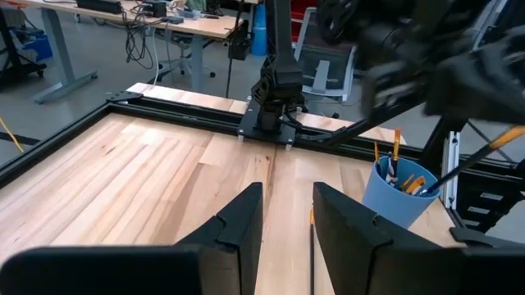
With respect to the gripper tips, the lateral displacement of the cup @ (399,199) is 15 centimeters right.
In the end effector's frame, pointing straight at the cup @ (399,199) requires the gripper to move down.
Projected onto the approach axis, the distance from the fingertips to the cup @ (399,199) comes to 19 centimeters.
